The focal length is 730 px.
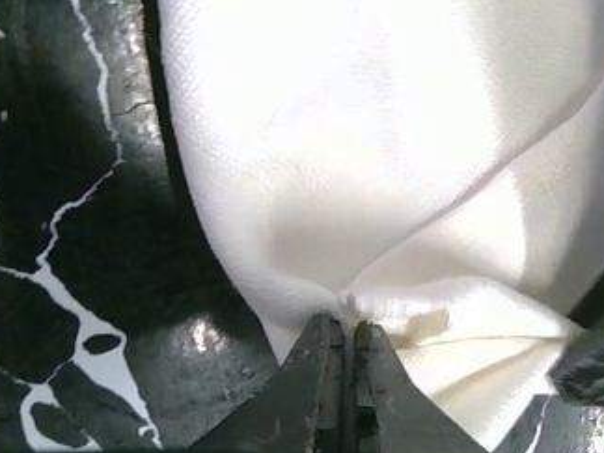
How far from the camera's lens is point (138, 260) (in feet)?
0.491

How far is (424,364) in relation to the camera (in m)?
0.163

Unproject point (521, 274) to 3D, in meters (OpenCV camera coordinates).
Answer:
(0.056, 0.012, 0.181)

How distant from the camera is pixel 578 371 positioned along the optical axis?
0.165 m

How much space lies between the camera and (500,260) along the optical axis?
177 millimetres

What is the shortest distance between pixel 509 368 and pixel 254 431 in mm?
102

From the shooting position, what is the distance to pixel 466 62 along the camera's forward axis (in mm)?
160

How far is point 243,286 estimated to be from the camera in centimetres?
15.4

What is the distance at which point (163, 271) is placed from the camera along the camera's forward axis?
0.500ft

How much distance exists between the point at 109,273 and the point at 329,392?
6.4 cm

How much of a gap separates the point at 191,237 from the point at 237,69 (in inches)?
1.41

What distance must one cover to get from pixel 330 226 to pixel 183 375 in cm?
4.6

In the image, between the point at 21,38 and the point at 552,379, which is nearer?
the point at 21,38

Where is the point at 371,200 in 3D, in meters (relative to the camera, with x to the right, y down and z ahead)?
(0.016, -0.006, 0.160)

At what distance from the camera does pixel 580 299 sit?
182 millimetres

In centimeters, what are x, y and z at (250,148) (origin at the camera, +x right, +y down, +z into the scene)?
(-1.0, -1.5, 14.6)

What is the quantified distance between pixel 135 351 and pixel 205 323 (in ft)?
0.052

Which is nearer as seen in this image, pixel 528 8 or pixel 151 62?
pixel 151 62

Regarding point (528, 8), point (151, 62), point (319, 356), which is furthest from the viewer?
point (528, 8)

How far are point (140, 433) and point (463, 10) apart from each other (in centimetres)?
11.6

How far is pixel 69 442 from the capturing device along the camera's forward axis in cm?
15.6

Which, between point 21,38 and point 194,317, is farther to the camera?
point 194,317

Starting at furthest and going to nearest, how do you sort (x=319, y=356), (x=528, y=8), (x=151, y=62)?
(x=528, y=8), (x=151, y=62), (x=319, y=356)
